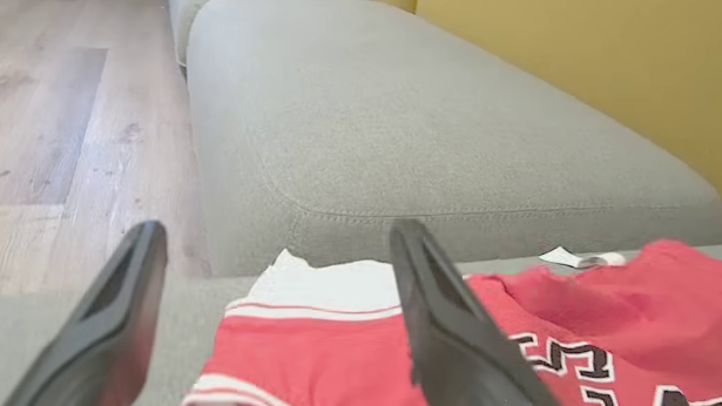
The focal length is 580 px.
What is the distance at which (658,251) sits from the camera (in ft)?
1.52

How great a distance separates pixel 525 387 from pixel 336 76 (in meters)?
0.76

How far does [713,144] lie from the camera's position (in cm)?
78.3

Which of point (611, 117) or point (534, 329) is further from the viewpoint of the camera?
point (611, 117)

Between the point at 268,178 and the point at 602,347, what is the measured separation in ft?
1.21

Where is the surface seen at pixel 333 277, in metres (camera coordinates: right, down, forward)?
(-0.018, 0.050, 0.388)

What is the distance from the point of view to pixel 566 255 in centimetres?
47.9

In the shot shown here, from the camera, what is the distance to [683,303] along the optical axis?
0.36 meters

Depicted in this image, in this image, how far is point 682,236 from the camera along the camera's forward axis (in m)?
0.67

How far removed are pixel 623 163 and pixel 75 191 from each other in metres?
0.99

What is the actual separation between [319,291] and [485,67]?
701 millimetres

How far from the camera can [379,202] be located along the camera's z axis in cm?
56.2

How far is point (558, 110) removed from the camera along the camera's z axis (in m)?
0.83

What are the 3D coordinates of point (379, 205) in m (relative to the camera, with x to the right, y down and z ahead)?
(0.017, 0.003, 0.560)

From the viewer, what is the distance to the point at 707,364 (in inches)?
12.69

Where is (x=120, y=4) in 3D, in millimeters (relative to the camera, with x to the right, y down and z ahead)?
(-1231, -1029, 2793)

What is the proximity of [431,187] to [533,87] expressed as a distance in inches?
16.07

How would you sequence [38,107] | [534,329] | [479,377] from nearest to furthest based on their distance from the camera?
[479,377]
[534,329]
[38,107]

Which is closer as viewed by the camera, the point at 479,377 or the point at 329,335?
the point at 479,377

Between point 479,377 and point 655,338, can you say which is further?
point 655,338

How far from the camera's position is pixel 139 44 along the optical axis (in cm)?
217.2

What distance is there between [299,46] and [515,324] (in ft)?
2.44

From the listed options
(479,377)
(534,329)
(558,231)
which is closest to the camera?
(479,377)
